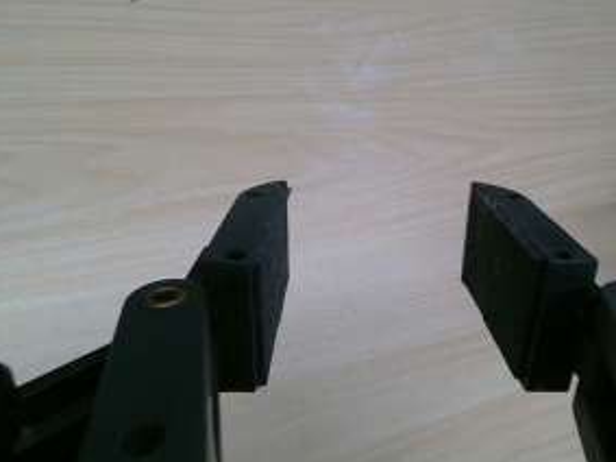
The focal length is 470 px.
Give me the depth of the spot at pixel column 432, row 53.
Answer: Along the camera's viewing axis, the spot at pixel column 432, row 53 is 12.5 in out.
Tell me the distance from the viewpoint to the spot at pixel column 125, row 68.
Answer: The scene depth at the spot at pixel column 125, row 68 is 10.0 in.
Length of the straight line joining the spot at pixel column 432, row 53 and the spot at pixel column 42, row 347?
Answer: The vector from the spot at pixel column 432, row 53 to the spot at pixel column 42, row 347 has a length of 11.1 in.
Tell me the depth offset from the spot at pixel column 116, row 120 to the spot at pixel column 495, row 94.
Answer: The depth offset of the spot at pixel column 495, row 94 relative to the spot at pixel column 116, row 120 is 2.8 in.
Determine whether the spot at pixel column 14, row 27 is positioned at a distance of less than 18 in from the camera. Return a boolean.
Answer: true
